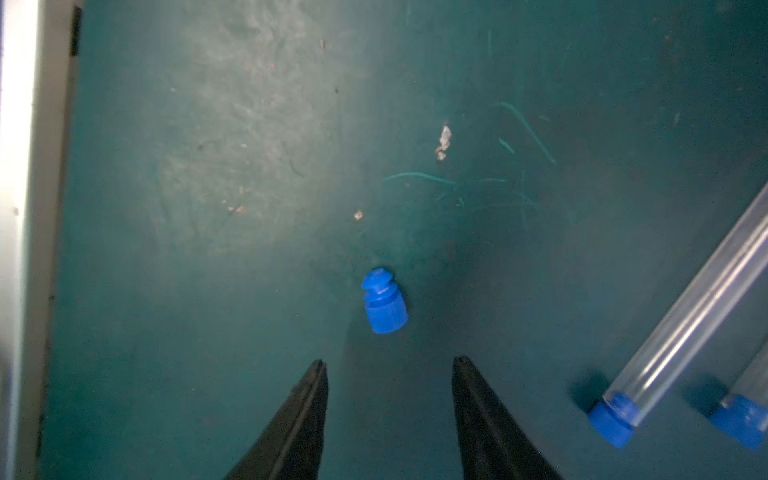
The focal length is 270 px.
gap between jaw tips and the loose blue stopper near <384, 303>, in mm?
25 mm.

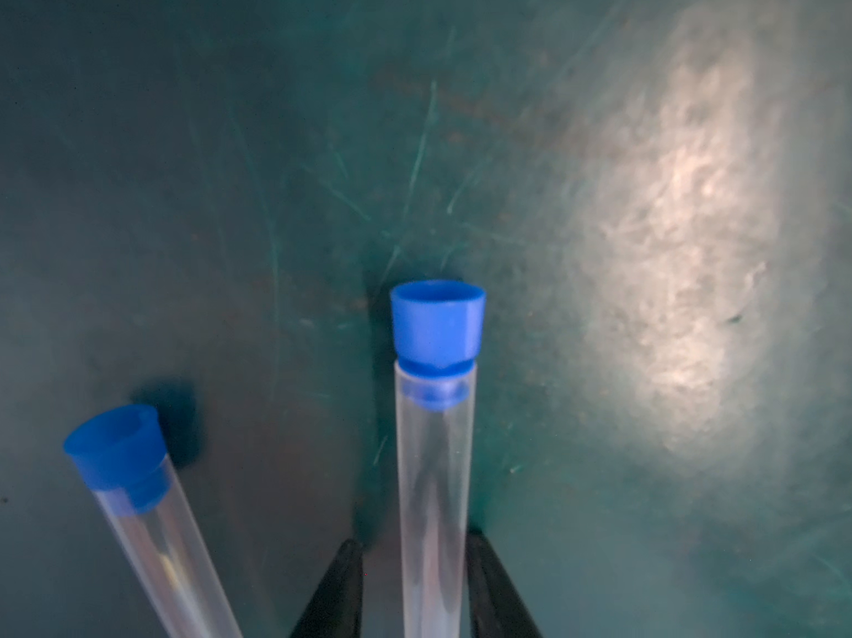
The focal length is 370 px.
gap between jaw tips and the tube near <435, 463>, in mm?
34 mm.

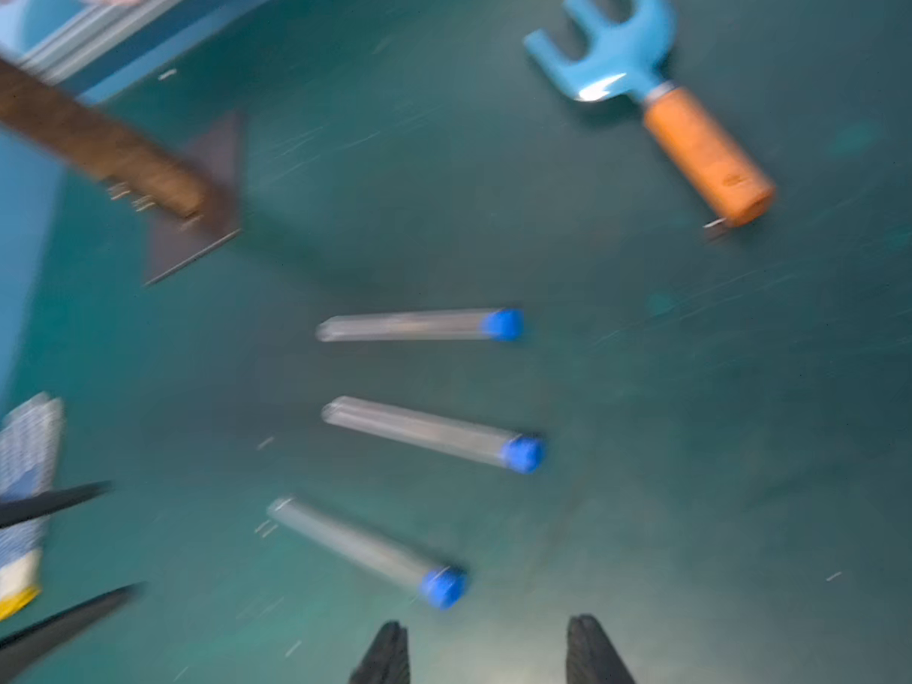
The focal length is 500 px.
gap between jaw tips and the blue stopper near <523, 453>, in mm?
194 mm.

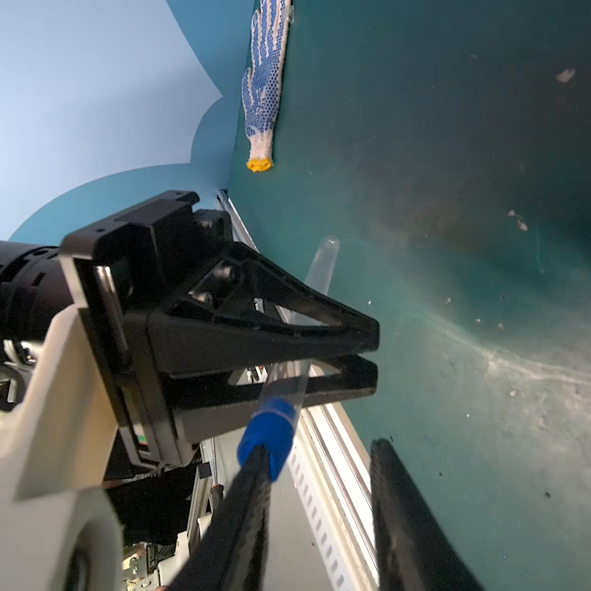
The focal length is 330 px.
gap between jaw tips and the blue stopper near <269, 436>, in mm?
15 mm.

